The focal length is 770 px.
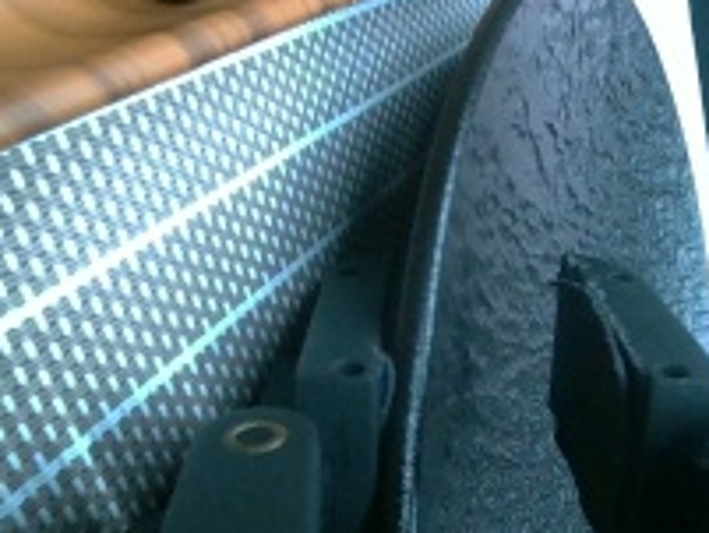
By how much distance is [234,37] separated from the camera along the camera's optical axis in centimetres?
6.7

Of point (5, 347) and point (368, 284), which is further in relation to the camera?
point (368, 284)

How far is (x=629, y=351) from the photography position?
0.076 m

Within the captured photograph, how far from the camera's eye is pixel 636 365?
74 mm

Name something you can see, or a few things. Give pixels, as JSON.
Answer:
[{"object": "plate", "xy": [534, 142]}]

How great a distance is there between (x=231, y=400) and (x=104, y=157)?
0.092 feet

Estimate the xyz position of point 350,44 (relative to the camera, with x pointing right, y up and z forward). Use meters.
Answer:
(0.000, 0.031, 0.110)

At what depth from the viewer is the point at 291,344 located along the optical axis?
88 mm

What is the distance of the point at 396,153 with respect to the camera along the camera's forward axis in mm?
114

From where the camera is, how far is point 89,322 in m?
0.071

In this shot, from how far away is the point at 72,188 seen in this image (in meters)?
0.070

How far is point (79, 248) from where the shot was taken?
7.0cm

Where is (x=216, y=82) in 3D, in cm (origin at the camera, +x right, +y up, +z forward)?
(-1.5, 2.0, 8.7)

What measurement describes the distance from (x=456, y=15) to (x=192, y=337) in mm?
83

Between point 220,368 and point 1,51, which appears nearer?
point 1,51
